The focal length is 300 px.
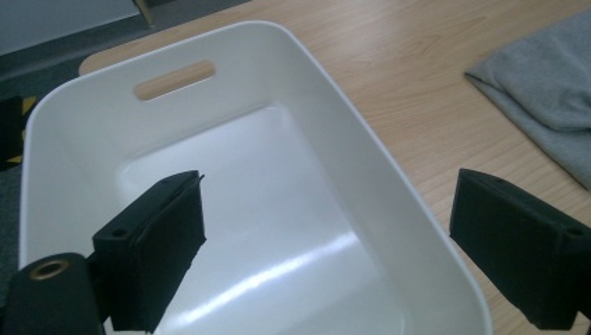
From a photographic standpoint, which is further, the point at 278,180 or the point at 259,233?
the point at 278,180

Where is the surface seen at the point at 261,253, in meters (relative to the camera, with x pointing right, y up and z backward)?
(-0.029, -0.071, -0.249)

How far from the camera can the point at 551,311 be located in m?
0.066

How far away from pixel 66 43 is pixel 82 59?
10.0 centimetres

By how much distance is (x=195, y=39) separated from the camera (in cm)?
24.6

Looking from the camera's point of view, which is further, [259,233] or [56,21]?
[56,21]

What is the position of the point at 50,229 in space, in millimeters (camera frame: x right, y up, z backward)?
(-155, -39, -190)

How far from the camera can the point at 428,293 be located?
0.199 metres

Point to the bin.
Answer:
(363,119)

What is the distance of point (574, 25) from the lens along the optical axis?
11.91 inches

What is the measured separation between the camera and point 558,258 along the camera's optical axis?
2.44 inches

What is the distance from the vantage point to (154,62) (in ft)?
0.803

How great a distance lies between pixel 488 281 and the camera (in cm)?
22.9

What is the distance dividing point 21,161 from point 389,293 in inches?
52.43

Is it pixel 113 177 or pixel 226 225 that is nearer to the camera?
pixel 226 225

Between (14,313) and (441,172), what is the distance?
0.289 metres

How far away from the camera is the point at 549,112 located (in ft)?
0.915

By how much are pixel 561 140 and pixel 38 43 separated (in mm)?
1720
